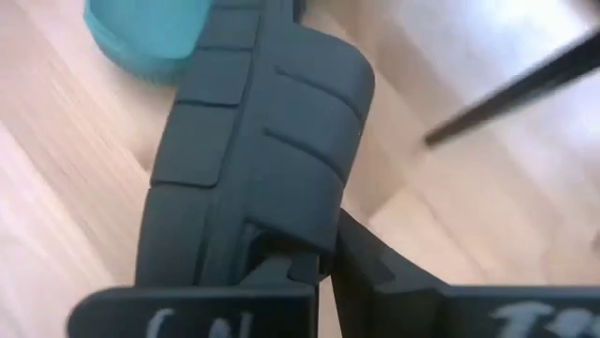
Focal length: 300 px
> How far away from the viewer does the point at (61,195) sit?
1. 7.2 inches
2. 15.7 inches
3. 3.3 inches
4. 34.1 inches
1
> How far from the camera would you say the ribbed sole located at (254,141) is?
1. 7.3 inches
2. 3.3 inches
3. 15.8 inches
2
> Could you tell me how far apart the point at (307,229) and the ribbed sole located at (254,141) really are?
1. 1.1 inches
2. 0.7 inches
1
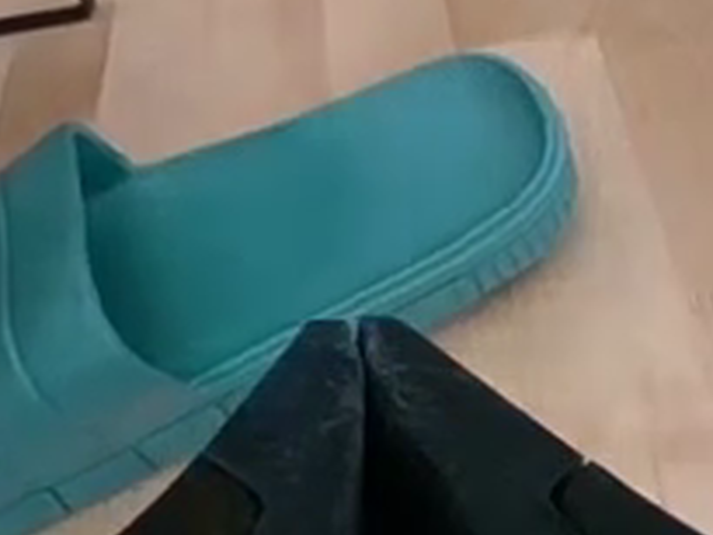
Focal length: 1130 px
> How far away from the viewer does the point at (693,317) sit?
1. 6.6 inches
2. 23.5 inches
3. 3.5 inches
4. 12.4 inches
4
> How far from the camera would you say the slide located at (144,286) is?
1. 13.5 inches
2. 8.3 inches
1
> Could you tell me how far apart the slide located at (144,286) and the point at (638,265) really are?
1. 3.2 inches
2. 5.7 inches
2
